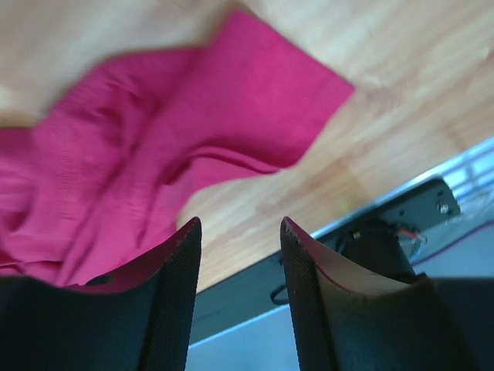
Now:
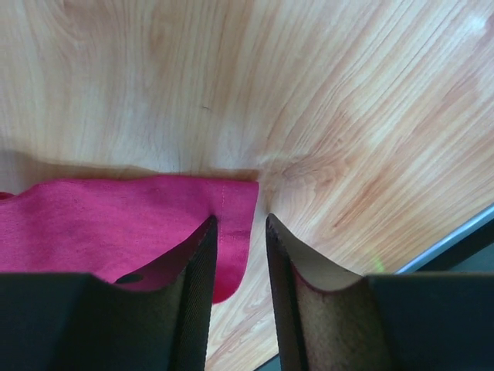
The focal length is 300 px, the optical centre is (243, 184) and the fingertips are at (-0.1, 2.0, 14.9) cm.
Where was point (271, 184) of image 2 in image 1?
[359, 97]
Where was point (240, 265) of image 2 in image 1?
[303, 148]
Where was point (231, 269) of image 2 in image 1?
[295, 151]
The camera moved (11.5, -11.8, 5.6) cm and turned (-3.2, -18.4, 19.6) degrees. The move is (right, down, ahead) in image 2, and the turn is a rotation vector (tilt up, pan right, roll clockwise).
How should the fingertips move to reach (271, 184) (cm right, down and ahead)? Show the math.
Match in image 1: (359, 97)
Lens distortion: small
Corrected for the turn = (359, 97) rotated by (3.2, 18.4, -19.6) degrees = (442, 0)
Shift in y = 0 − 184 = -184 px
Pixels from centre = 0 − 184 = -184 px
Depth = (focal length × move down − pixels from centre × move ahead) ÷ shift = (300 × (-11.8) − (-184) × 5.6) ÷ (-184) = (-3540 − (-1030.4)) ÷ (-184) = -2509.6 ÷ (-184) = 13.6 cm
Right of the camera = (x − centre x) × depth ÷ focal length = (271 − 243) × 13.6 ÷ 300 = 1.3 cm
Down from the camera = (y − centre y) × depth ÷ focal length = (184 − 184) × 13.6 ÷ 300 = 0.0 cm
Offset = (right, down, depth) − fingertips = (1.3, 0.0, 13.6) − (-0.1, 2.0, 14.9) = (1.4, -2.0, -1.3) cm
If I closed now, would that point be between the fingertips? no
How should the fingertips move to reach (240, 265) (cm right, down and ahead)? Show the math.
Match in image 1: (303, 148)
Lens distortion: small
Corrected for the turn = (303, 148) rotated by (3.2, 18.4, -19.6) degrees = (392, 87)
Shift in y = 87 − 265 = -178 px
Pixels from centre = 87 − 184 = -97 px
Depth = (focal length × move down − pixels from centre × move ahead) ÷ shift = (300 × (-11.8) − (-97) × 5.6) ÷ (-178) = (-3540 − (-543.2)) ÷ (-178) = -2996.8 ÷ (-178) = 16.8 cm
Right of the camera = (x − centre x) × depth ÷ focal length = (240 − 243) × 16.8 ÷ 300 = -0.2 cm
Down from the camera = (y − centre y) × depth ÷ focal length = (265 − 184) × 16.8 ÷ 300 = 4.5 cm
Offset = (right, down, depth) − fingertips = (-0.2, 4.5, 16.8) − (-0.1, 2.0, 14.9) = (-0.1, 2.5, 1.9) cm
If I closed now, would that point be between the fingertips? no
